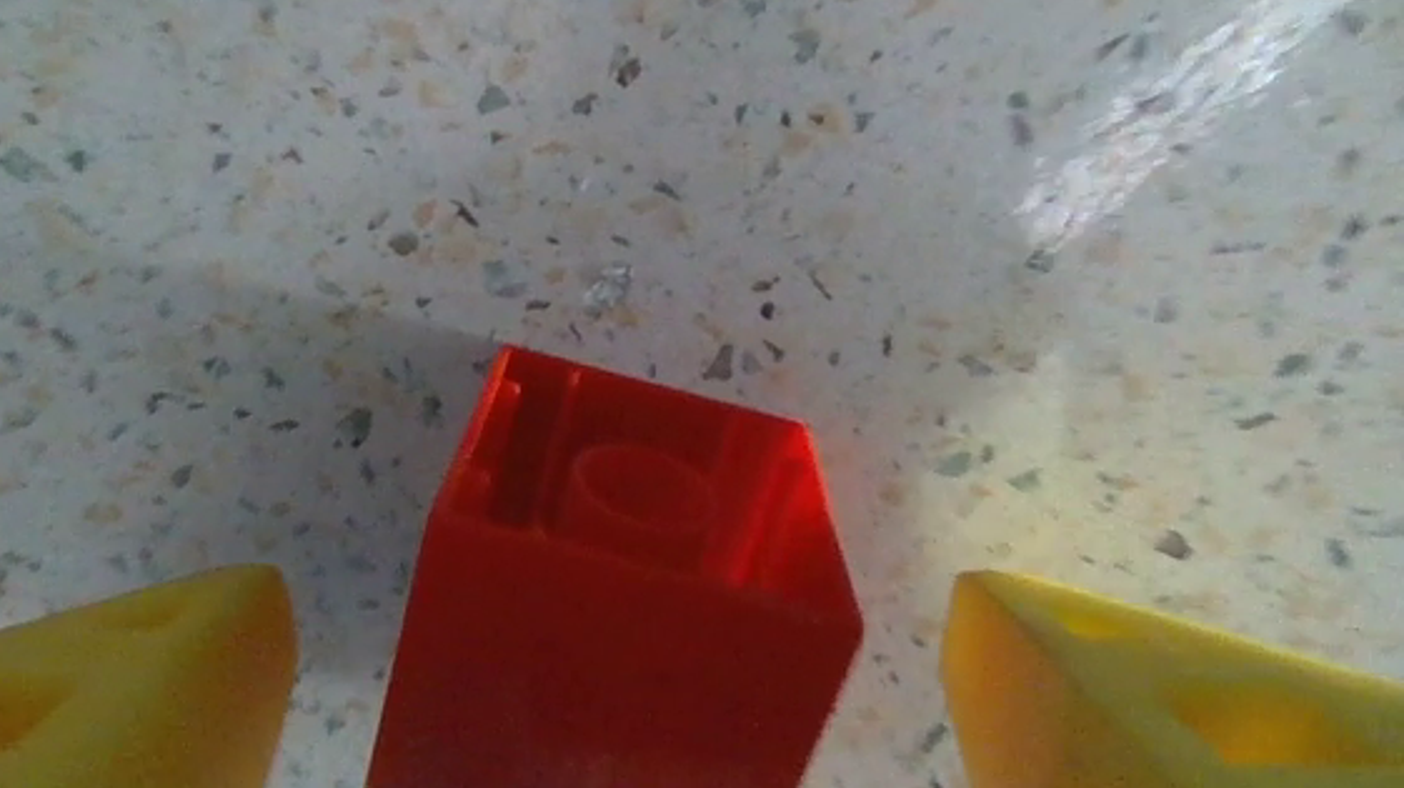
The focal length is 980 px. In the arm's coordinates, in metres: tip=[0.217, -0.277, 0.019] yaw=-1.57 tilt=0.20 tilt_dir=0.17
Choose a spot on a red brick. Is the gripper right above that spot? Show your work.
Red brick: at (604, 639)
Going straight down, the gripper lands at: (616, 619)
Error right in the image ≈ 0.000 m
Error up in the image ≈ 0.015 m (as if seen from straight overhead; perspective puts the point's pixel below the landing spot)
Image right, in the arm's axes = (cos(yaw), sin(yaw)) = (cos(-1.57), sin(-1.57)) = (0.001, -1.000)
Image up, in the arm's axes = (-sin(yaw), cos(yaw)) = (1.000, 0.001)
Move = error right × image right + error up × image up = 0.000 × (0.001, -1.000) + 0.015 × (1.000, 0.001) = (0.015, 0.000) m
Target = tip + move = (0.217, -0.277) + (0.015, 0.000) = (0.232, -0.277) m
Length of the move = √(0.015² + 0.000²) = 0.015 m
Lined up (within 0.02 m)? 0.015 < 0.02, so yes
